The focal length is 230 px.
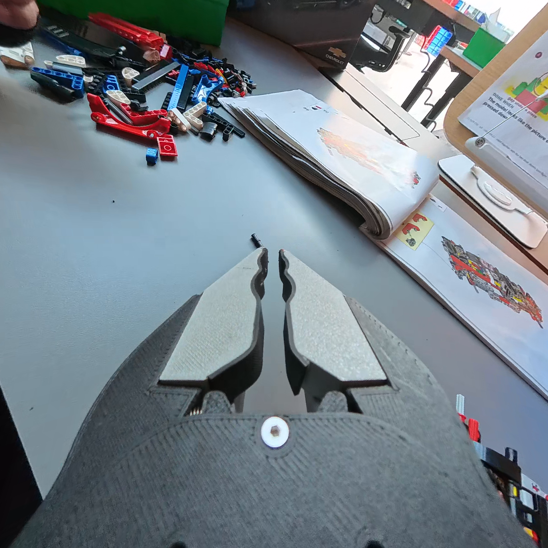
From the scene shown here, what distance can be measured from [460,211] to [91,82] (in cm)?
52.2

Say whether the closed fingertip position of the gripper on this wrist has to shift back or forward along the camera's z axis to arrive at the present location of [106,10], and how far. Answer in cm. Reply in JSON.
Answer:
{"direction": "forward", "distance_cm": 14.8}

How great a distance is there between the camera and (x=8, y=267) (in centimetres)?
14.1

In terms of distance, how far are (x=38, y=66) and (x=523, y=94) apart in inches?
23.46

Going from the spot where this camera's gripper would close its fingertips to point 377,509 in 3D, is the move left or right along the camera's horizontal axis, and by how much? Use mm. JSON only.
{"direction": "right", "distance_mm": 18}

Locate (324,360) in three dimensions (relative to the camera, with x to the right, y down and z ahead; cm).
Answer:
(1.5, 2.6, 7.0)

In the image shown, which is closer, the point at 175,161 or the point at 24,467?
the point at 24,467

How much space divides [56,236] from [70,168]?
0.226 ft

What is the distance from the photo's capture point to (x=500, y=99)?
1.091 feet

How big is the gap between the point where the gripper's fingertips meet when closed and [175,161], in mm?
159

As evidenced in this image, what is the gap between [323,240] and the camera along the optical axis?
0.795 ft

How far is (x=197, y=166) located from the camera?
0.24 meters

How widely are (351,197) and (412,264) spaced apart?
10.3 centimetres

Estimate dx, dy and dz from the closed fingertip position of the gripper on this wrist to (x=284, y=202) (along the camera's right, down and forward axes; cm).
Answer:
(1.3, -6.5, 10.0)

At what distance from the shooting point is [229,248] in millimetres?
199

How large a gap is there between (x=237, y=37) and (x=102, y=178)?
45.3cm

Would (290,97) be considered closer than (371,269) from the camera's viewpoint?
No

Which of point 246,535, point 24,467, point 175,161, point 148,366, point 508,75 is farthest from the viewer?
point 508,75

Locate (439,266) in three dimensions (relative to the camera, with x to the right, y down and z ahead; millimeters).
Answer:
(199, -9, 277)

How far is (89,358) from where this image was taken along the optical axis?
0.432ft

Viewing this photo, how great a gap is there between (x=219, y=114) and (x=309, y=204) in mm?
171

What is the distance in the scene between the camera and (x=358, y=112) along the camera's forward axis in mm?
449

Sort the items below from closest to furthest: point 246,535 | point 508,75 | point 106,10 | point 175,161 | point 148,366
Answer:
1. point 246,535
2. point 148,366
3. point 175,161
4. point 106,10
5. point 508,75

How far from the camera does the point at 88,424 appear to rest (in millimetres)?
54

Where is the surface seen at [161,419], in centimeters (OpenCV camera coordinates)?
(-2.7, 3.5, 5.5)

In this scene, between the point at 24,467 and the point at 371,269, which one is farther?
the point at 371,269

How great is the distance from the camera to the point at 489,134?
1.118 ft
